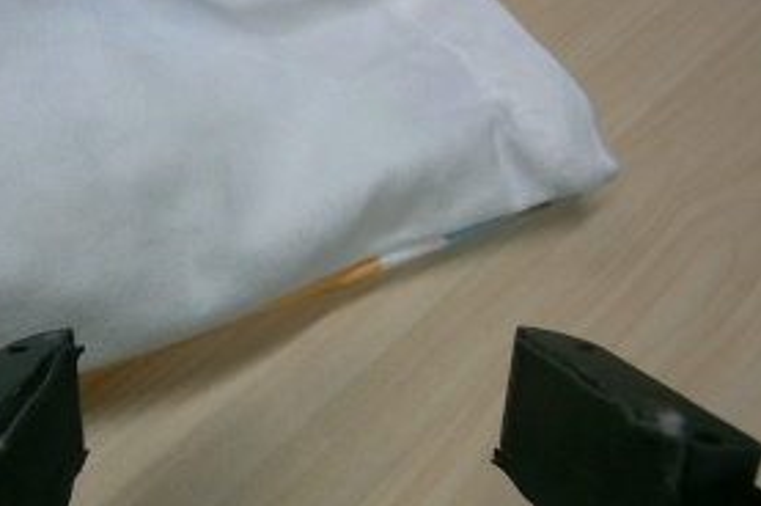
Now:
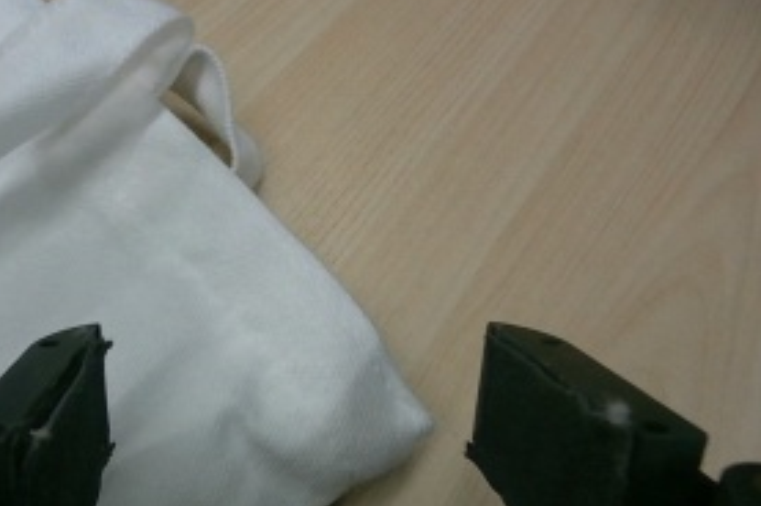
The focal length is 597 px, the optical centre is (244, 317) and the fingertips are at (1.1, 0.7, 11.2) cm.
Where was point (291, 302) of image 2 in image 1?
[535, 74]
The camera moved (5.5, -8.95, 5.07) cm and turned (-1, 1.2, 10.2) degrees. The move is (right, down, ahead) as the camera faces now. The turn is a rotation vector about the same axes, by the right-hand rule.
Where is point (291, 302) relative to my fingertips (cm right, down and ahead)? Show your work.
In image 1: (535, 74)
Lens distortion: small
Corrected for the turn = (535, 74) rotated by (1, -1.2, -10.2) degrees = (474, 17)
Disparity in y = 17 - 302 = -285 px
Pixels from centre = 17 - 317 = -300 px
Depth = (focal length * move down - pixels from centre * move ahead) / disparity = (597 * (-8.95) - (-300) * 5.07) / (-285) = (-5343.15 - (-1521)) / (-285) = -3822.15 / (-285) = 13.4 cm
Right of the camera = (x - centre x) * depth / focal length = (291 - 244) * 13.4 / 597 = 1.1 cm
Down from the camera = (y - centre y) * depth / focal length = (302 - 317) * 13.4 / 597 = -0.3 cm
Offset = (right, down, depth) - fingertips = (1.1, -0.3, 13.4) - (1.1, 0.7, 11.2) = (0.0, -1.0, 2.2) cm
Between the fingers? no
